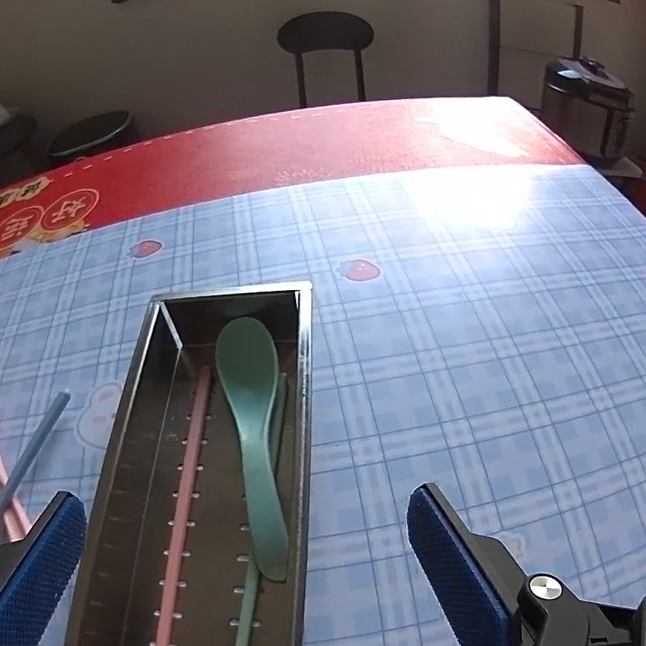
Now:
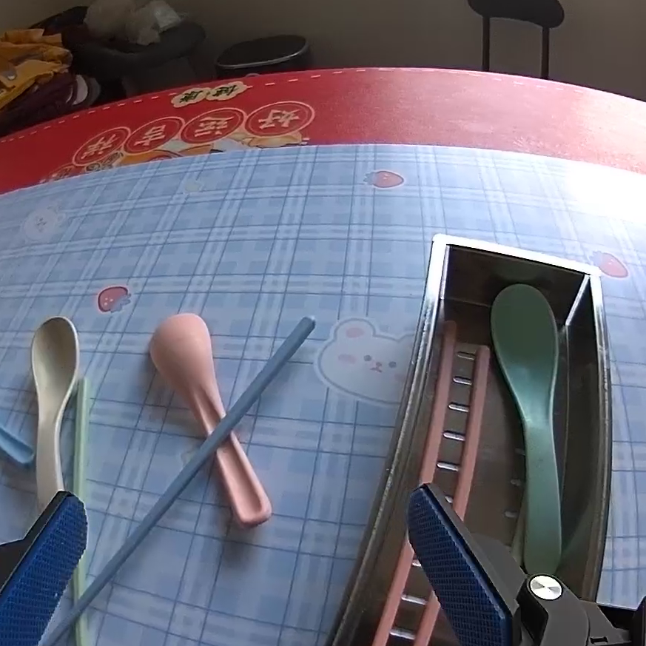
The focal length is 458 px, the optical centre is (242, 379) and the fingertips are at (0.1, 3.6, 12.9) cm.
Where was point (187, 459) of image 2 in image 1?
out of view
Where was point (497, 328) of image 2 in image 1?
[221, 362]
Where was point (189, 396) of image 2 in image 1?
out of view
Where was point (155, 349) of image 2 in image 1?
out of view
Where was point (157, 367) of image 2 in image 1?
out of view
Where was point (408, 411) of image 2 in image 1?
[111, 456]
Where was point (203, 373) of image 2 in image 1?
out of view
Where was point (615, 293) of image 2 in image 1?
[362, 296]
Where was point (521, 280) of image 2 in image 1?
[245, 313]
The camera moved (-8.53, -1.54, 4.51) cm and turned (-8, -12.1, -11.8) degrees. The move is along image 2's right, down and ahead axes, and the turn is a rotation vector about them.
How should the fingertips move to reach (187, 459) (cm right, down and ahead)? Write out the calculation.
Match in image 1: out of view, so can't triangulate
Depth by eye ~ 23.3 cm
Right of the camera = (x - centre x) * depth / focal length = (187 - 242) * 23.3 / 458 = -2.8 cm
Down from the camera = (y - centre y) * depth / focal length = (459 - 379) * 23.3 / 458 = 4.1 cm
Offset = (right, down, depth) - fingertips = (-2.8, 4.1, 23.3) - (0.1, 3.6, 12.9) = (-2.9, 0.5, 10.4) cm
Is that point where the fingertips would close? no
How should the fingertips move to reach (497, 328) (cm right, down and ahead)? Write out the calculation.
Match in image 1: (221, 362)
Lens distortion: too large to triangulate
Depth by eye ~ 21.2 cm
Right of the camera ~ 13.4 cm
Down from the camera ~ -2.7 cm
Offset = (right, down, depth) - fingertips = (13.4, -2.7, 21.2) - (0.1, 3.6, 12.9) = (13.3, -6.3, 8.3) cm
Is that point where the fingertips would close? no
